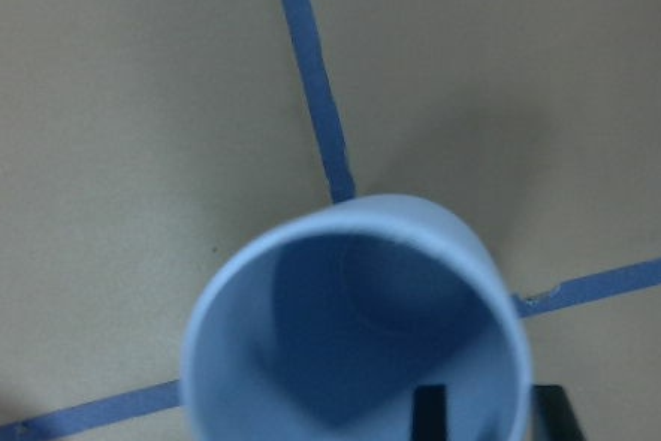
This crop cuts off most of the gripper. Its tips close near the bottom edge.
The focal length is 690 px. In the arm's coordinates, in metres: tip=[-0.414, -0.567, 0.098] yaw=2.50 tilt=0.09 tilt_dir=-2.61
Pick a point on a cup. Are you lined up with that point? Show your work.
Cup: pixel (373, 298)
Going straight down, the gripper lands at: (465, 343)
Error right in the picture ≈ -0.032 m
Error up in the picture ≈ 0.012 m
Picture right, in the arm's axes = (cos(yaw), sin(yaw)) = (cos(2.50), sin(2.50)) = (-0.801, 0.598)
Picture up, in the arm's axes = (-sin(yaw), cos(yaw)) = (-0.598, -0.801)
Move = error right * picture right + error up * picture up = -0.032 * (-0.801, 0.598) + 0.012 * (-0.598, -0.801) = (0.018, -0.029) m
Goal = tip + move = (-0.414, -0.567) + (0.018, -0.029) = (-0.396, -0.596) m
Length of the move = sqrt(0.018^2 + (-0.029)^2) = 0.034 m
Lined up (within 0.02 m)? 0.034 >= 0.02, so no
